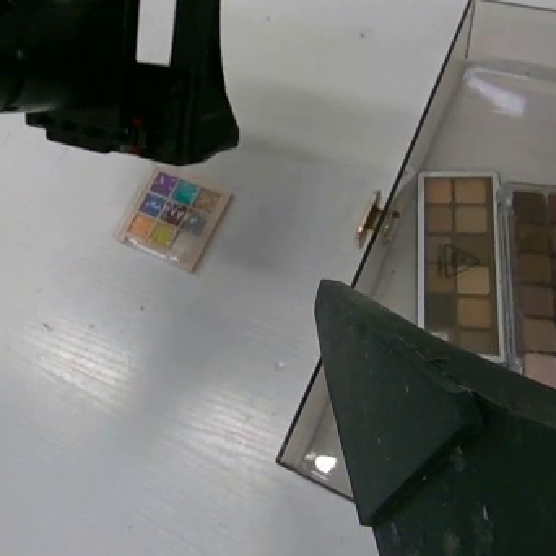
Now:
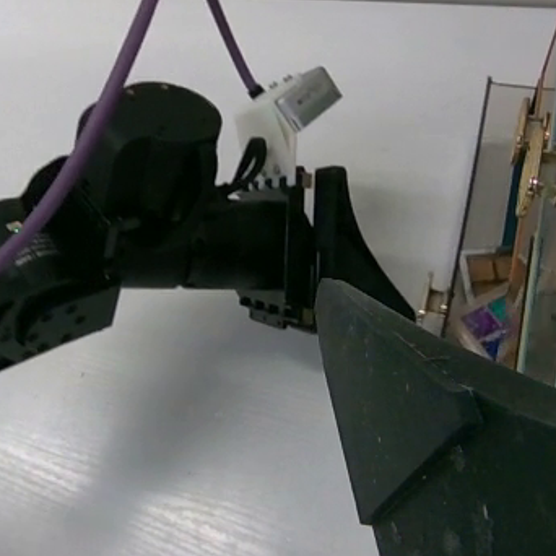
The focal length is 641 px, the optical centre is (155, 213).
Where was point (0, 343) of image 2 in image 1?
moved
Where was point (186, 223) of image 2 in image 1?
moved
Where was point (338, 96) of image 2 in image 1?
moved
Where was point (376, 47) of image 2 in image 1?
out of view
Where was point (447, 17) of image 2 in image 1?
out of view
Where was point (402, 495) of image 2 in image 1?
on the gripper
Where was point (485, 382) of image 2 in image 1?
on the gripper
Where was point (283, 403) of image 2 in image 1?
hidden
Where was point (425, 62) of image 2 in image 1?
out of view
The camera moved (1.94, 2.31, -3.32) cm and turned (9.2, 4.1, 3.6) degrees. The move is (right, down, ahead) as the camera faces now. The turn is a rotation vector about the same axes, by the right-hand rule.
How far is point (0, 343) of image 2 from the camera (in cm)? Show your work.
Match in image 1: it moved, so can't triangulate
Depth: about 30.7 cm
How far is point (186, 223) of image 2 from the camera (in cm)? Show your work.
Match in image 1: it moved, so can't triangulate
Depth: about 33.3 cm
